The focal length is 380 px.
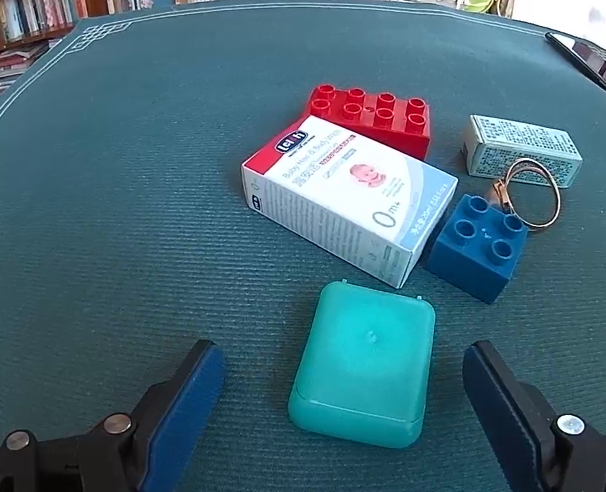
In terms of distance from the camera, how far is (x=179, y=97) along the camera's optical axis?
233 mm

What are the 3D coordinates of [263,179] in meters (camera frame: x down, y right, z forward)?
(-0.025, -0.015, 0.144)

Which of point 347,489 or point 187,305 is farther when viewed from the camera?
point 187,305

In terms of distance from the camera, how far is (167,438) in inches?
2.93

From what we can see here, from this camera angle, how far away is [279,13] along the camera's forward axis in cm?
34.8

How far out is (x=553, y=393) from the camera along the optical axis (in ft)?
0.355

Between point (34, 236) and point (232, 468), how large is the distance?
14.8cm

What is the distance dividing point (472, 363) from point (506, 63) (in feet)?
0.990

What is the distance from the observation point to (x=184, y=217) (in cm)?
16.4

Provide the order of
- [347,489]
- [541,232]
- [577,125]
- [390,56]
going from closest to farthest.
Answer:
[347,489], [541,232], [577,125], [390,56]

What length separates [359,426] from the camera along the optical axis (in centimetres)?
9.7

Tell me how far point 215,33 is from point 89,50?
144 mm

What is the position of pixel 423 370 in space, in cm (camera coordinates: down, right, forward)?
(3.7, 3.5, 10.5)

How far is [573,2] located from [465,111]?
9.929ft

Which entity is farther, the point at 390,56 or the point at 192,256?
the point at 390,56

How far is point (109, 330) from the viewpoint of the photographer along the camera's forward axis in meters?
0.129

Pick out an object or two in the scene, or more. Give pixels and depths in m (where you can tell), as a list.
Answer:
- gold ring [534, 198]
- red brick [375, 120]: 0.173 m
- teal case [364, 366]: 0.106 m
- white carton [347, 198]: 0.134 m
- small grey box [524, 151]: 0.161 m
- blue brick [478, 245]: 0.129 m

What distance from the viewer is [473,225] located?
0.425ft
